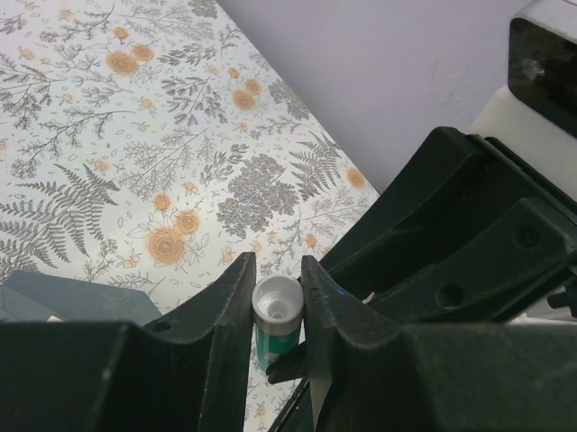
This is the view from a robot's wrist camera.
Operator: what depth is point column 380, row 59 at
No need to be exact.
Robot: 558 mm.
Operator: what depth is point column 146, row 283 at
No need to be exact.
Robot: 390 mm.
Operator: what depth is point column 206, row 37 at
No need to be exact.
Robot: 581 mm.
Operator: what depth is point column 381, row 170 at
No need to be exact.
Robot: 663 mm.
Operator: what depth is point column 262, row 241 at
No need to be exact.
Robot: 488 mm.
